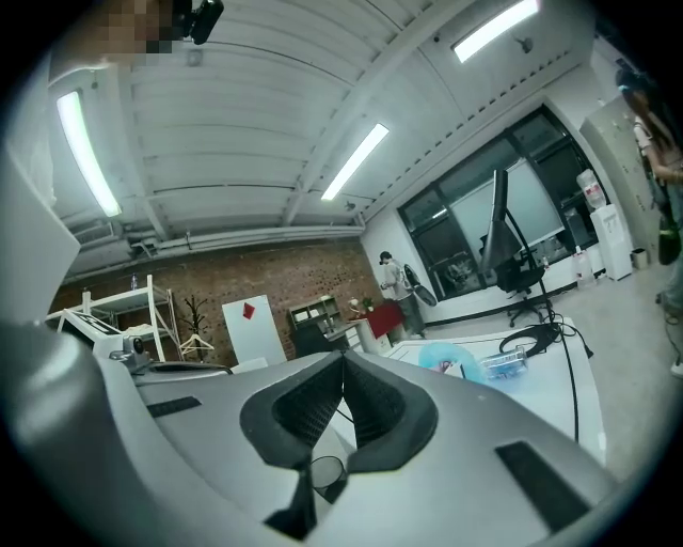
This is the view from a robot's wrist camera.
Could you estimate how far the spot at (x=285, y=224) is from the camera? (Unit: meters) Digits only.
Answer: 2.65
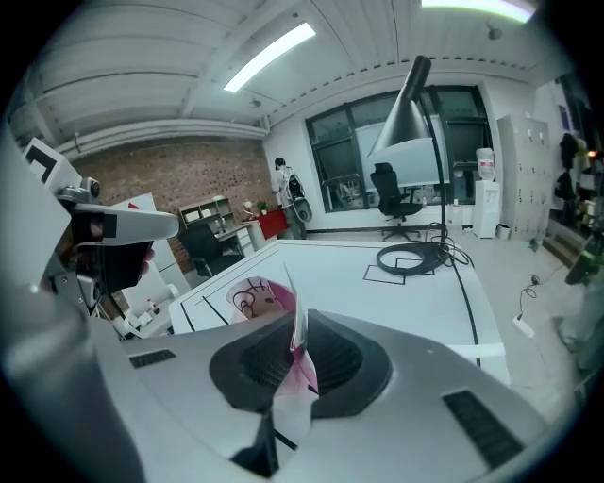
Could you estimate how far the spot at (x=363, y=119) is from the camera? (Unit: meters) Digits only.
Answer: 2.08
